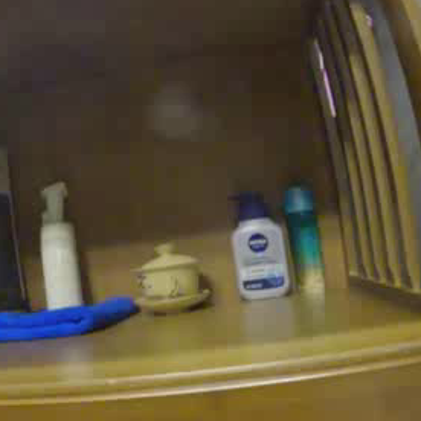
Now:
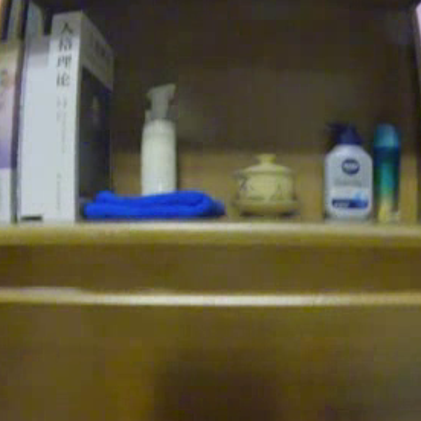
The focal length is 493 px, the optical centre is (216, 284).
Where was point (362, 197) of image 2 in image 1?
[276, 274]
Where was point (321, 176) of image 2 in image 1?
[230, 257]
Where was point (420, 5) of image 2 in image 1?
[312, 37]
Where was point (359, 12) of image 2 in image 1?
[253, 58]
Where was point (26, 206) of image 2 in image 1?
out of view
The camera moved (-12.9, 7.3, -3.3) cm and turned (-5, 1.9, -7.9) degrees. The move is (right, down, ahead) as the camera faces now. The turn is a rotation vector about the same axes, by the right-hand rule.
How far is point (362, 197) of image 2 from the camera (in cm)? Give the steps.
Same point in image 1: (276, 274)
Lens distortion: too large to triangulate
Depth by eye ≈ 60.9 cm
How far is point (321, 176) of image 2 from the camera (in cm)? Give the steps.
Same point in image 1: (230, 257)
Lens distortion: too large to triangulate
Depth by eye ≈ 64.5 cm
